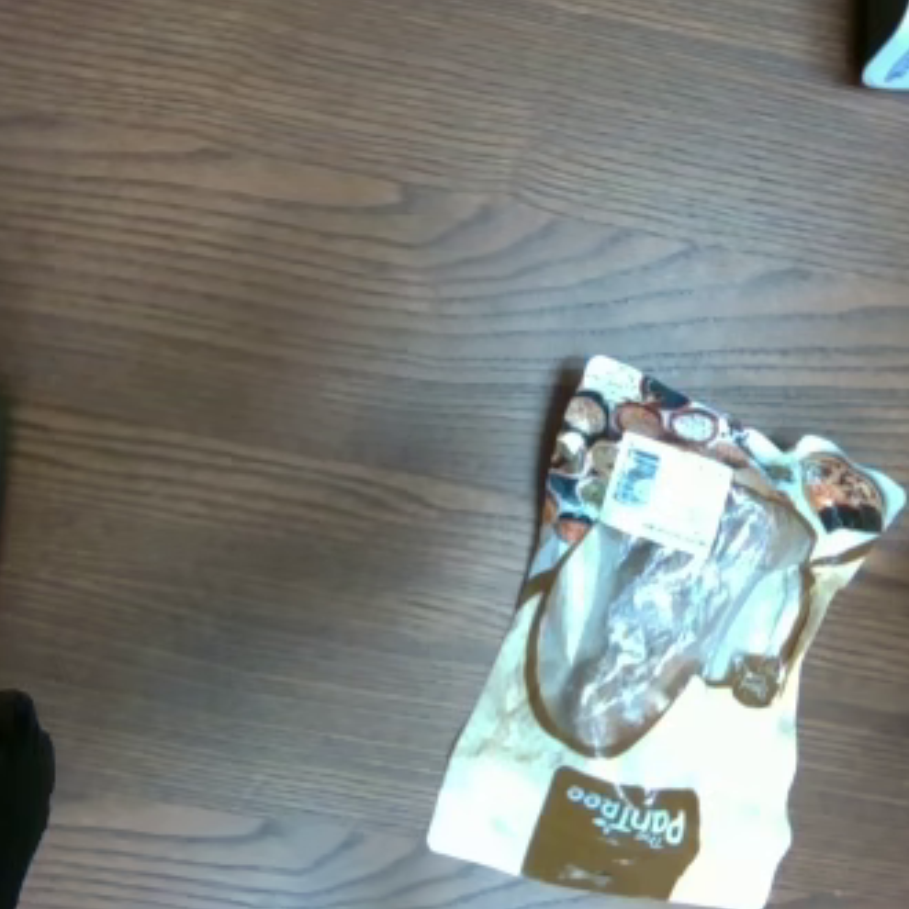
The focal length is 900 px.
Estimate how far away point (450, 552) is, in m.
0.39
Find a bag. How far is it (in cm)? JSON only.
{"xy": [621, 769], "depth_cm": 37.7}
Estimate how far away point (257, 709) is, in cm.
39.1
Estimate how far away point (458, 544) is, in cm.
39.4
